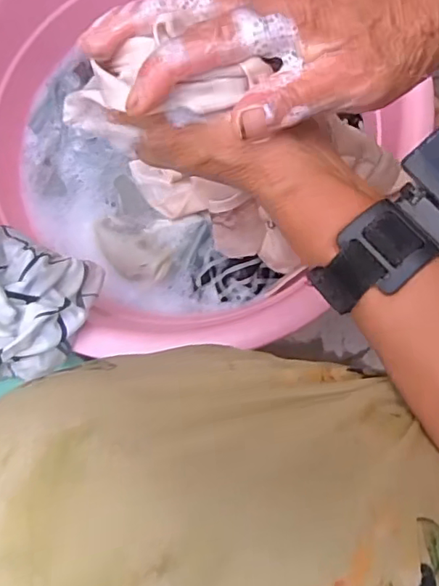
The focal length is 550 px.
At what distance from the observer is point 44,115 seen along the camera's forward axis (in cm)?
64.0

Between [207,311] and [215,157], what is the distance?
1.138 feet

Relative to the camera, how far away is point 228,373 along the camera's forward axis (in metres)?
0.223

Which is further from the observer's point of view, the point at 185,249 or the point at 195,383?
the point at 185,249

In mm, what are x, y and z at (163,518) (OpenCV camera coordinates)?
(-15, 63, 164)

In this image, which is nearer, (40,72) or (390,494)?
(390,494)

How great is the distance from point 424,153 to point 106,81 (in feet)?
0.506

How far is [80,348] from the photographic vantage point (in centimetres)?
48.8

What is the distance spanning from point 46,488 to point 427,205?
0.644 feet

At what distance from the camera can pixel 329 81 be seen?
0.768ft

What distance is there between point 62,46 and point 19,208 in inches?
7.65

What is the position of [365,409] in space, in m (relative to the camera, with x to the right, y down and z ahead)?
(0.062, 0.049, 0.236)

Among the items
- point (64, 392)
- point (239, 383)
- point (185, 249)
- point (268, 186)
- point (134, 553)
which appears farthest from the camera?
point (185, 249)

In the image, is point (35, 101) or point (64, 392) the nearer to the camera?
point (64, 392)

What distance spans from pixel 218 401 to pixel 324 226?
0.309 ft

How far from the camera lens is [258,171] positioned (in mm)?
254

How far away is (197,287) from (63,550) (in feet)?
1.488

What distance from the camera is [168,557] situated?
0.159 meters

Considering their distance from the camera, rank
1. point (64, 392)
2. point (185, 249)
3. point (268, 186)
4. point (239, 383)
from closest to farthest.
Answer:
point (64, 392), point (239, 383), point (268, 186), point (185, 249)

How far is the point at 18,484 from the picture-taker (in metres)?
0.162

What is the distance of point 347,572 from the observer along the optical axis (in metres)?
0.176

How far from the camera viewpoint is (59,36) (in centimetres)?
61.1

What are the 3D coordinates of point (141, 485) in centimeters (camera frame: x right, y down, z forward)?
(-2.2, 5.5, 16.7)
